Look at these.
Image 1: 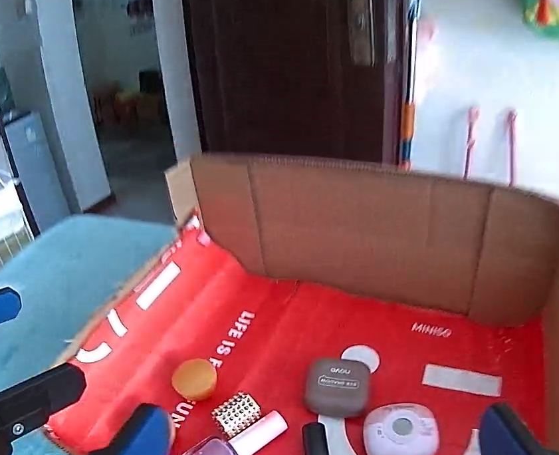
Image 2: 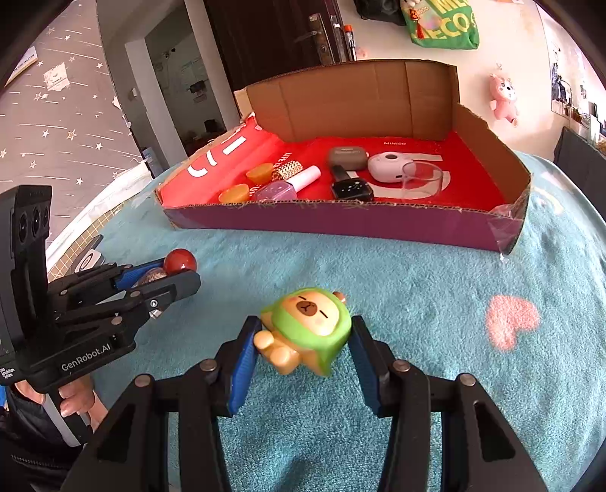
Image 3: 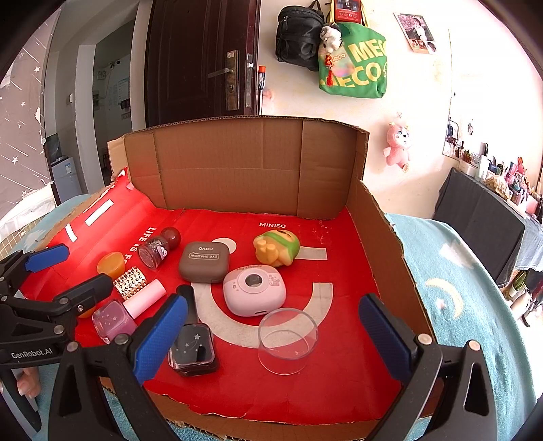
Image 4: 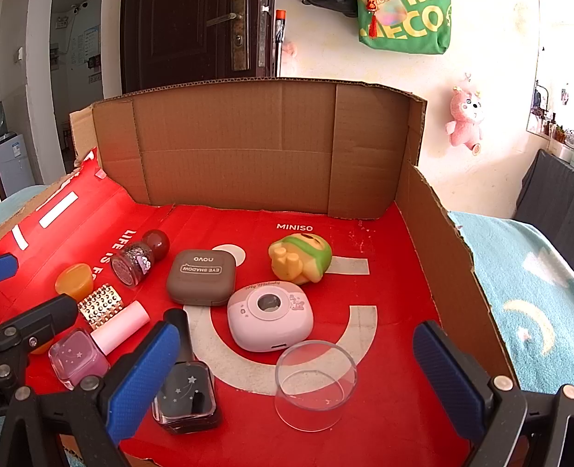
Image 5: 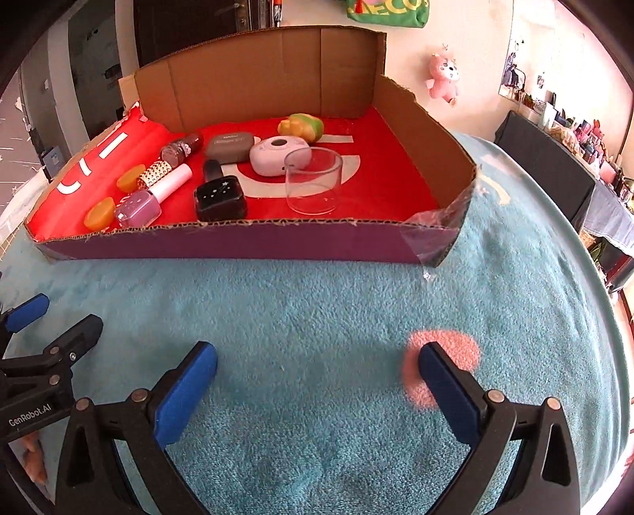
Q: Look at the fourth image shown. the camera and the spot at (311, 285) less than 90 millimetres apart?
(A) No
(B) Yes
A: A
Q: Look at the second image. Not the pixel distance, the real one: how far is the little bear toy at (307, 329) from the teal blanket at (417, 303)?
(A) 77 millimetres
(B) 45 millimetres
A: A
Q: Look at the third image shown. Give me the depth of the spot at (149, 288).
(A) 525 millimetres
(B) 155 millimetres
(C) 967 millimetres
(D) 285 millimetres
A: B
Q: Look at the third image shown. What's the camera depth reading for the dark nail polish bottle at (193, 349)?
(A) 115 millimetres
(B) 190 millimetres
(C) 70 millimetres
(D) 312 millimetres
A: A
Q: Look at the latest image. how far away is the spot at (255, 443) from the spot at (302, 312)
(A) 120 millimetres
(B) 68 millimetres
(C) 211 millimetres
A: B
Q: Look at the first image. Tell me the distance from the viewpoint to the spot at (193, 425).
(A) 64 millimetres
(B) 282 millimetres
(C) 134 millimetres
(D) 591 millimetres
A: B
